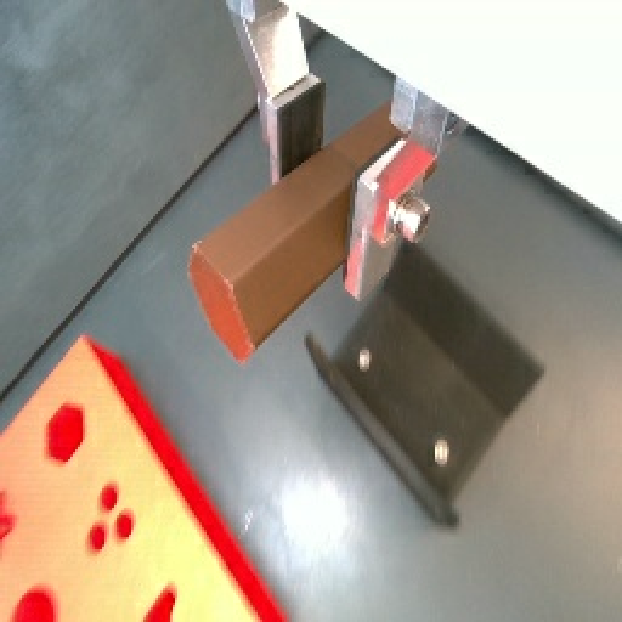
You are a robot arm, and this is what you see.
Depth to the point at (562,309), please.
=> 29.5 cm.
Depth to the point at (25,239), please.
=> 34.4 cm.
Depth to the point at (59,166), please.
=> 34.4 cm.
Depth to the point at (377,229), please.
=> 11.7 cm.
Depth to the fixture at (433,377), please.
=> 29.2 cm.
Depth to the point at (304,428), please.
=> 30.6 cm.
